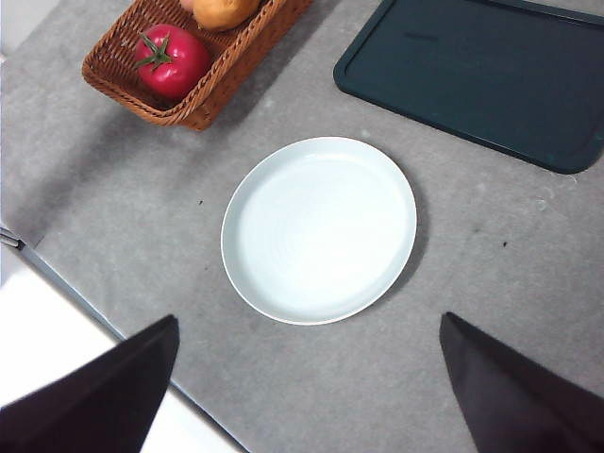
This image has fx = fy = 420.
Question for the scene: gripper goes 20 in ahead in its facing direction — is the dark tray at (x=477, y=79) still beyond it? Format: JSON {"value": false}
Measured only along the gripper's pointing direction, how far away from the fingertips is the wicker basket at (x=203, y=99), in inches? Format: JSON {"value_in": 14}
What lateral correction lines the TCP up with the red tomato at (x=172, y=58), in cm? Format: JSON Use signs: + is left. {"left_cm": 15}
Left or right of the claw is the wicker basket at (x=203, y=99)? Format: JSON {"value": "left"}
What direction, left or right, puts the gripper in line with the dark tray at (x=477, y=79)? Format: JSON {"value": "right"}
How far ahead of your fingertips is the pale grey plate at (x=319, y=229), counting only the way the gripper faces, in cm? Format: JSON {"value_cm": 27}
